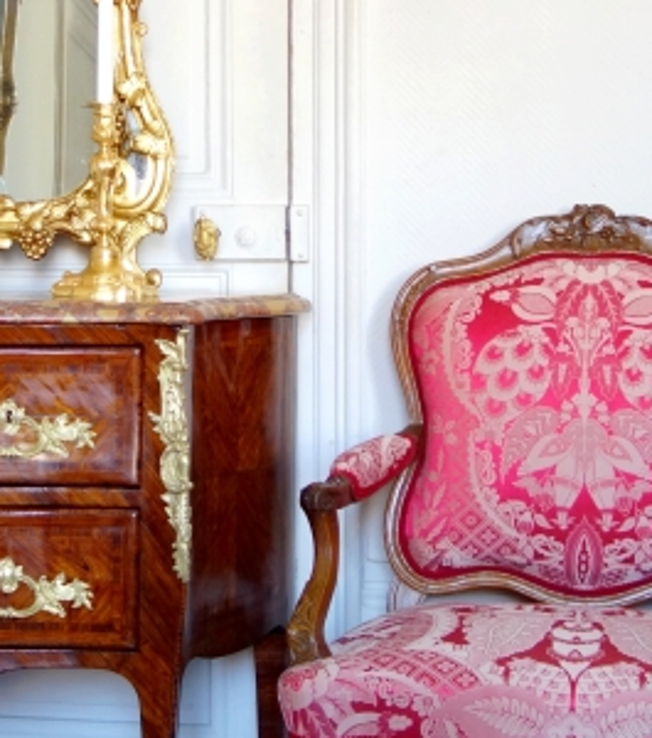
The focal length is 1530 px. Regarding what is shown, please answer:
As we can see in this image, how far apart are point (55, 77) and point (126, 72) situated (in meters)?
0.13

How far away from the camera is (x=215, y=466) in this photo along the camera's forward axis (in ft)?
7.78

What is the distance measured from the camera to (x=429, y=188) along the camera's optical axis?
276 cm

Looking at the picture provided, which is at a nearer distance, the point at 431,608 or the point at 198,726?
the point at 431,608

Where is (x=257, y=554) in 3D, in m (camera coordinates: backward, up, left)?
(-2.58, -0.31, 0.12)

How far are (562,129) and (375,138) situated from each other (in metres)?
0.33

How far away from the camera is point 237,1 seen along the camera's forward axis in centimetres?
277

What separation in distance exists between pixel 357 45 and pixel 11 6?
0.64 m

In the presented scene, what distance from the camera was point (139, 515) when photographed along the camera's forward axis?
2.22 m

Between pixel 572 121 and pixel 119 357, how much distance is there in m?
0.99

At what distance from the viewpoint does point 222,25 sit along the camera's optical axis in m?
2.77

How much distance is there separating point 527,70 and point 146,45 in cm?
70

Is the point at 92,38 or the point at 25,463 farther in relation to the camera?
the point at 92,38

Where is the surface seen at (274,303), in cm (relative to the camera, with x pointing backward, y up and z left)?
(-256, 11, 9)

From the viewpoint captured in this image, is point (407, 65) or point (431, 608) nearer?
point (431, 608)

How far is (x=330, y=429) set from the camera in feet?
9.18

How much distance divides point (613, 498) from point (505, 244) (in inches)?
19.2

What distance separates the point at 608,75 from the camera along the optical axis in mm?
2716

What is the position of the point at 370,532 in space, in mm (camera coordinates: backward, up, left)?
(-2799, -295, -78)

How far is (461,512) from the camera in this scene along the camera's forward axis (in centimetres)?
251

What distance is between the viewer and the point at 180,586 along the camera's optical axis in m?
2.22
